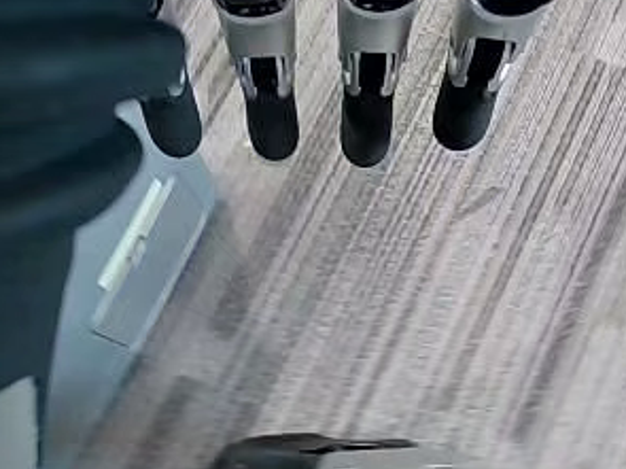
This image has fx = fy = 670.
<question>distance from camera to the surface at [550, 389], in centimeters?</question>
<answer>56.3</answer>
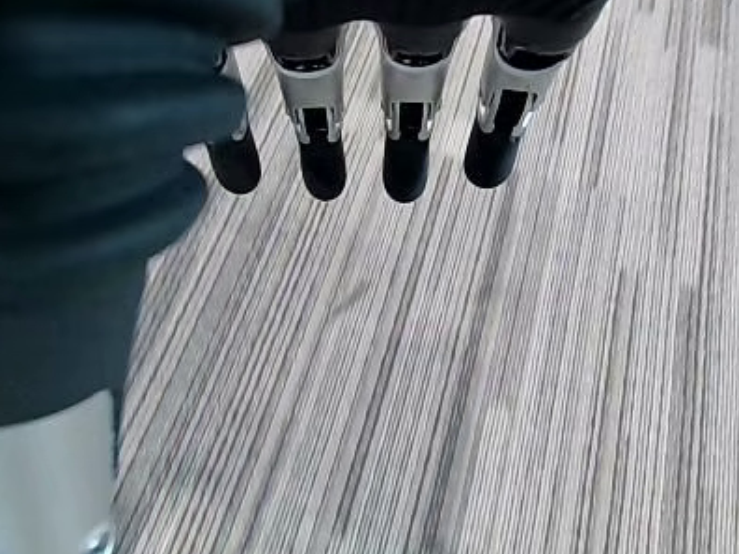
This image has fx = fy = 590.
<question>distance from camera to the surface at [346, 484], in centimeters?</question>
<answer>43.8</answer>
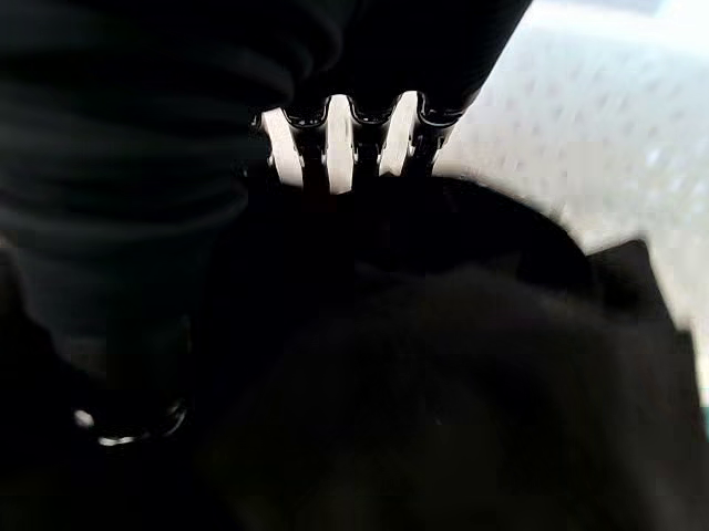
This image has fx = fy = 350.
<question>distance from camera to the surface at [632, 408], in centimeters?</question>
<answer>8.2</answer>
